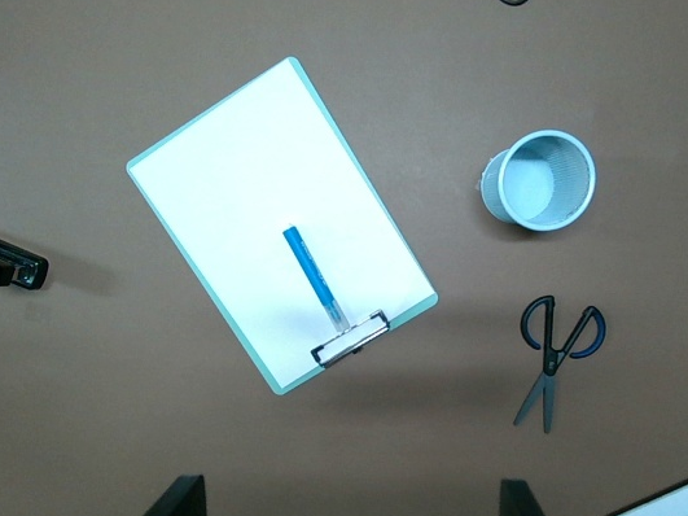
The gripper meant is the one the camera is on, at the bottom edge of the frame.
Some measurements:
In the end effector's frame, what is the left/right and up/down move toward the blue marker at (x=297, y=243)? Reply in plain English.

To line the gripper up with the blue marker at (x=297, y=243) in its own frame, it should move 3.4 inches left and 3.4 inches up.

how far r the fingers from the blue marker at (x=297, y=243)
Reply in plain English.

The straight-line distance between the gripper tips and the blue marker is 16.3 inches.

